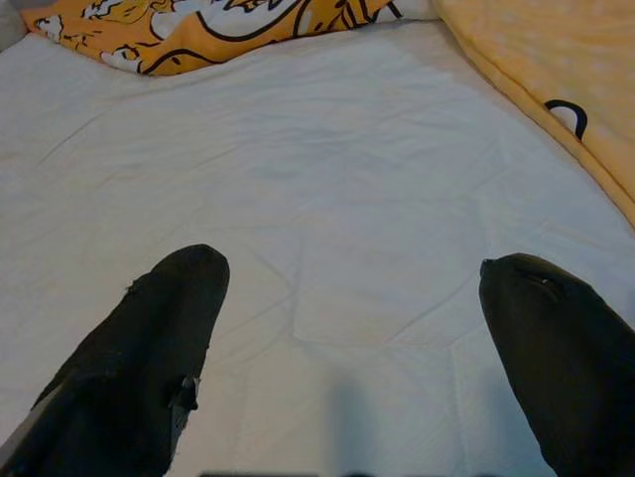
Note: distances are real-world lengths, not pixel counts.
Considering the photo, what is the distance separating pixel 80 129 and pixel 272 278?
0.393 m

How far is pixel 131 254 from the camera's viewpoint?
13.64 inches

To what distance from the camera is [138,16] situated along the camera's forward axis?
2.289 feet

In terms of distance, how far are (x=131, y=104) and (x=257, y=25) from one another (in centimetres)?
19.2

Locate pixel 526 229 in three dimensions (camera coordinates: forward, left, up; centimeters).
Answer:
(27.1, -13.7, 0.8)

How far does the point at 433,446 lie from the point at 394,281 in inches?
3.94

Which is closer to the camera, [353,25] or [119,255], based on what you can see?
[119,255]

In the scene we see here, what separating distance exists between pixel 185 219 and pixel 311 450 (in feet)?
0.734

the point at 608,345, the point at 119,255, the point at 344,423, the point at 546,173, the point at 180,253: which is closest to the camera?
the point at 608,345

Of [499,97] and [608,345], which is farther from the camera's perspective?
[499,97]

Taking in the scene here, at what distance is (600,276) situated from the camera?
0.247m

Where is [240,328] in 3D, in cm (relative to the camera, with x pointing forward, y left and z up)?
(27.5, 5.6, -6.0)

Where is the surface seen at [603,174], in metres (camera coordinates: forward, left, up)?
(0.272, -0.191, 0.045)

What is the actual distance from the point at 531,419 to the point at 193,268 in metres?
0.076

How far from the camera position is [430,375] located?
23.0cm

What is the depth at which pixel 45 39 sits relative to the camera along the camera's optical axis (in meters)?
0.789

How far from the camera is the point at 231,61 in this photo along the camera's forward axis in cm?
51.8

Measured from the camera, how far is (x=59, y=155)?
19.25 inches

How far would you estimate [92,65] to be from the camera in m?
0.637

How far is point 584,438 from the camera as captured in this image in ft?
0.214

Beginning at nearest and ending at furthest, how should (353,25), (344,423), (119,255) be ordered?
1. (344,423)
2. (119,255)
3. (353,25)

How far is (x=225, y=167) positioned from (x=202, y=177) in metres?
0.024

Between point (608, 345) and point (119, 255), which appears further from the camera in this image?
point (119, 255)
